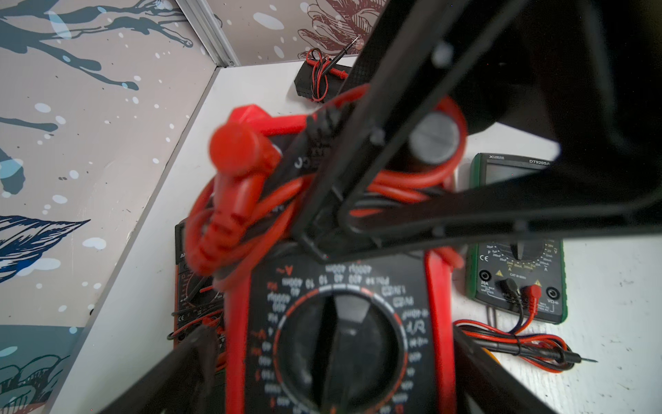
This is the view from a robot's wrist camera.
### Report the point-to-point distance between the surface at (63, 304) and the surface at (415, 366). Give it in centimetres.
50.4

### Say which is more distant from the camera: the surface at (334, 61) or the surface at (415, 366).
surface at (334, 61)

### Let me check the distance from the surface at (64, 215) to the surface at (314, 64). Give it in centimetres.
44.1

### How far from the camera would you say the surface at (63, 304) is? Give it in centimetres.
34.1

